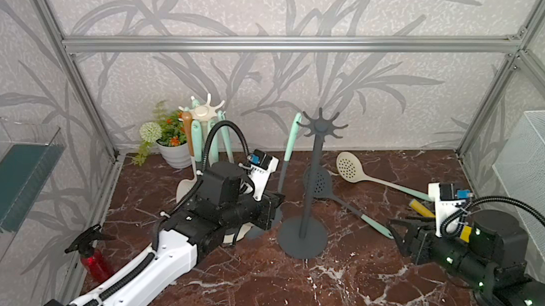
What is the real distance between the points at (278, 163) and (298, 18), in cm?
43.5
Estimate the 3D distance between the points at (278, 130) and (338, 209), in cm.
33.2
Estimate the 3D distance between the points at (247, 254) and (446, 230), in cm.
53.5
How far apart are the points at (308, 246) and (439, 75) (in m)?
0.622
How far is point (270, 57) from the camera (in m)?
1.013
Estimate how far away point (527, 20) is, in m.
0.923
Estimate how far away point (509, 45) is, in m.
0.952
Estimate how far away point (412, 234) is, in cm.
62.6
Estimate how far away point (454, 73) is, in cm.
105.7
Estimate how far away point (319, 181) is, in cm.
112.3
